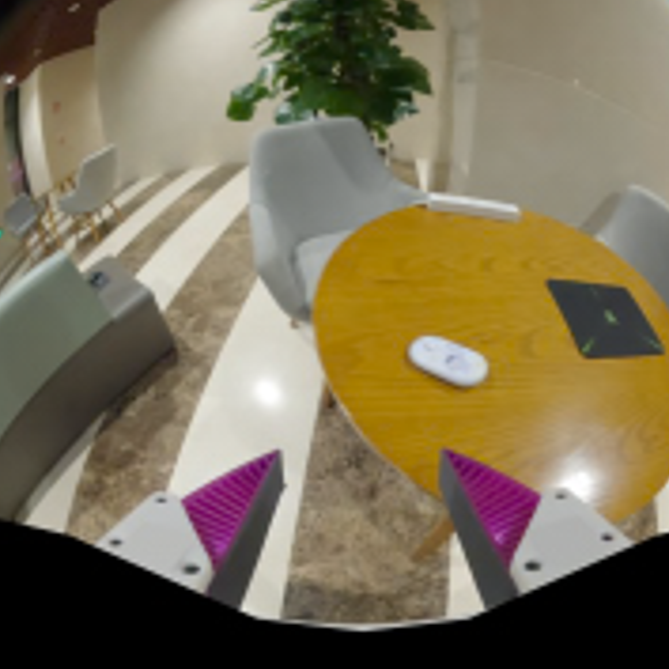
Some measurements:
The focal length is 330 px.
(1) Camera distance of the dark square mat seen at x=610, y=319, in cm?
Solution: 45.7
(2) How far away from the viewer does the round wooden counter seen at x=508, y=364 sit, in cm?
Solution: 42.3
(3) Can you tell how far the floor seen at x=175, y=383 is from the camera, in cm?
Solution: 138.7
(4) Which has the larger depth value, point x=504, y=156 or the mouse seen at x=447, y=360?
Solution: point x=504, y=156
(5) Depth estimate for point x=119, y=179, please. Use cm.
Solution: 380.5
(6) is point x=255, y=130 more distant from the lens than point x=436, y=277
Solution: yes
